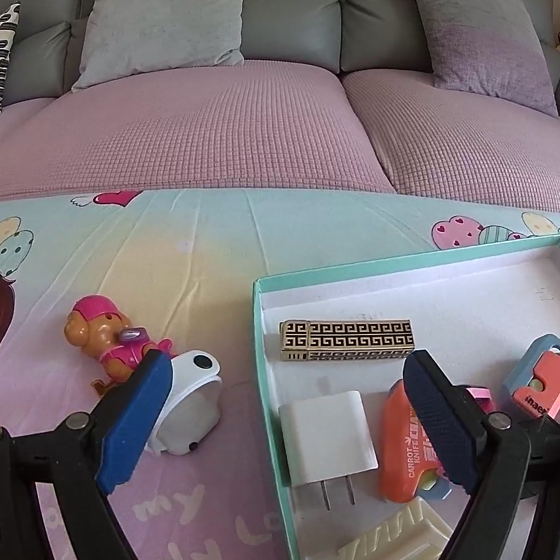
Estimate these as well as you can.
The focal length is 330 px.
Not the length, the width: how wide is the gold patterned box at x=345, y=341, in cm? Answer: About 2.3cm across.
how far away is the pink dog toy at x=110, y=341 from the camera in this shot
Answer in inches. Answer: 6.8in or so.
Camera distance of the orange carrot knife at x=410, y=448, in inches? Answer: Close to 5.3in.
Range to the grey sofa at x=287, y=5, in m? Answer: Around 0.623m.
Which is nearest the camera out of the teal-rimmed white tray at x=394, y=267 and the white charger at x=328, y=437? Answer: The white charger, I think.
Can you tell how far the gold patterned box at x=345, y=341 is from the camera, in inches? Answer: Somewhere near 7.2in.
